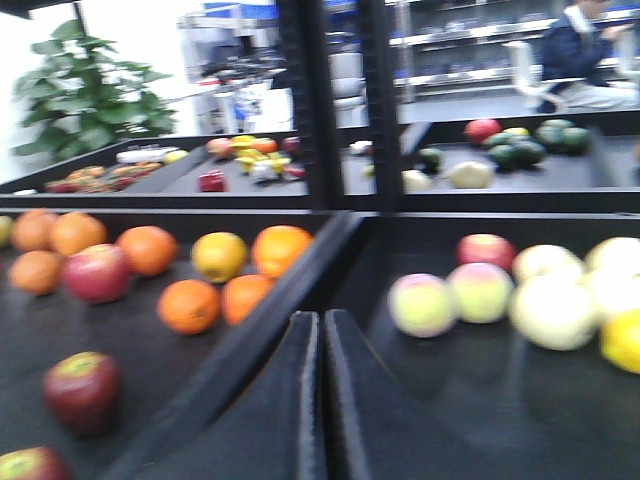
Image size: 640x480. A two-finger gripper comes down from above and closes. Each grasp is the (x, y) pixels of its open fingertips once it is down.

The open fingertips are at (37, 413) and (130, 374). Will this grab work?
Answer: Yes

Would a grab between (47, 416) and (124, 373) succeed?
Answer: Yes

